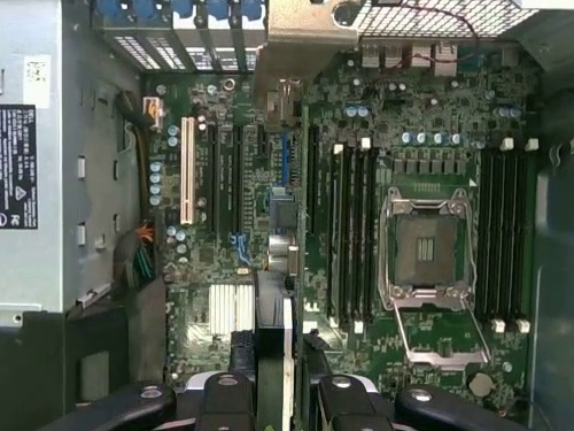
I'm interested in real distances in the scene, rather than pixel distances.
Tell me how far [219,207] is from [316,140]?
0.10 m

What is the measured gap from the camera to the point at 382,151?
1.240ft

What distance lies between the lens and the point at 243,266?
0.38 m

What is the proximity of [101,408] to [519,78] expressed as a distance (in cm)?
40.0

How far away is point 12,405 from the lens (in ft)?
0.76

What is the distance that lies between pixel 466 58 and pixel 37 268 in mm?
348

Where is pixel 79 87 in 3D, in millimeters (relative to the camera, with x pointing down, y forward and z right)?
(-72, 244, -117)

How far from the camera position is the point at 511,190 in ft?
1.26

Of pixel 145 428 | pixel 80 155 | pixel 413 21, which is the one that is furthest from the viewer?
pixel 413 21

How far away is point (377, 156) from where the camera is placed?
37.4 centimetres

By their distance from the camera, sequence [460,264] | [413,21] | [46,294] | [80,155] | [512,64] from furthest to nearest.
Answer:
1. [460,264]
2. [512,64]
3. [413,21]
4. [80,155]
5. [46,294]

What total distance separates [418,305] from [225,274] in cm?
16.0

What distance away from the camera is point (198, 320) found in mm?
379

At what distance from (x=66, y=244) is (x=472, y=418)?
0.21 meters

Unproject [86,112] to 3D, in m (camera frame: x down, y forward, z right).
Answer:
(-0.061, 0.255, -0.117)

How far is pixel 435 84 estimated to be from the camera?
0.38 meters

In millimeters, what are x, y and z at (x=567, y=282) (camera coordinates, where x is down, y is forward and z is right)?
(50, 352, 210)

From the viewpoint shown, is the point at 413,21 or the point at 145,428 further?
the point at 413,21

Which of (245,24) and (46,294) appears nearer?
(46,294)

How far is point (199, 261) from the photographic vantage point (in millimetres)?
376

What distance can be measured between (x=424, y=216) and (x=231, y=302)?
175 mm

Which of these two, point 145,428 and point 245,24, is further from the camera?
point 245,24

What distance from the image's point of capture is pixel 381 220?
1.251 ft
